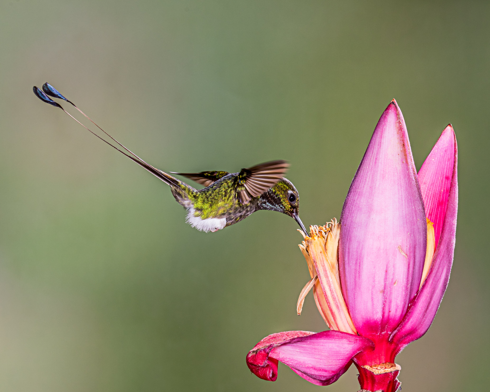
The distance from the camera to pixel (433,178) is 24.1 cm.
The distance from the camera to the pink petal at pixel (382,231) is 21.5 cm.
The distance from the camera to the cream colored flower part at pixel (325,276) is 23.8 cm.
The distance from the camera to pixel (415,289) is 21.9 cm.
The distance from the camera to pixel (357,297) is 22.2 cm.
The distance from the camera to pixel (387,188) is 21.4 cm.
